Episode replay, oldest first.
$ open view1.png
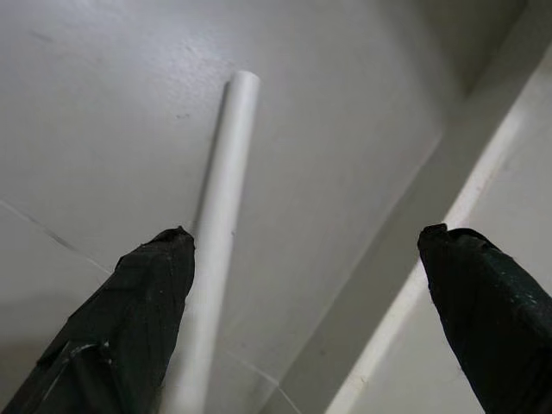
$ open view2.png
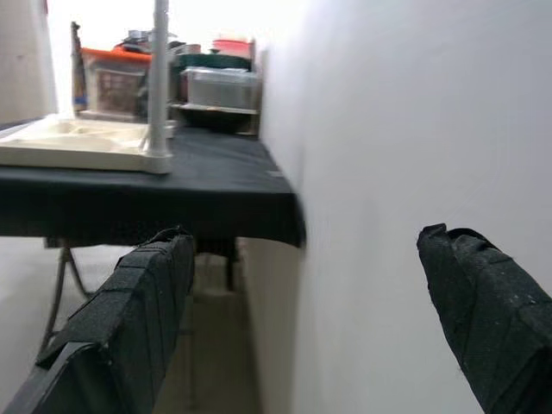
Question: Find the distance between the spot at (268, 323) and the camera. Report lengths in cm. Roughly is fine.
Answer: 96 cm.

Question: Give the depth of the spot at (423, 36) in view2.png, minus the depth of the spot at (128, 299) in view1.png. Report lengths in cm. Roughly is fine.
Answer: 28 cm.

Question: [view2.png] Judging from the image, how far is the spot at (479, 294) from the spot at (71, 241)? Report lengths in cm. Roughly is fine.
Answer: 69 cm.

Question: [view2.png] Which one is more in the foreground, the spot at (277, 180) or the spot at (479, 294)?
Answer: The spot at (479, 294).

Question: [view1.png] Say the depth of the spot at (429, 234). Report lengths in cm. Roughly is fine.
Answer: 10 cm.

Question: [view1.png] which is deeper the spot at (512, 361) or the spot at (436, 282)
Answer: The spot at (436, 282).

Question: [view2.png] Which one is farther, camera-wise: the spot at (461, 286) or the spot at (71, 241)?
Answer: The spot at (71, 241).

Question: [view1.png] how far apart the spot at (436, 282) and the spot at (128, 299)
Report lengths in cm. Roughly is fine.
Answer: 8 cm.

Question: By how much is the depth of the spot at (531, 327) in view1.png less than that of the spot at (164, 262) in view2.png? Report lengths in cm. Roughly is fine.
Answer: 2 cm.

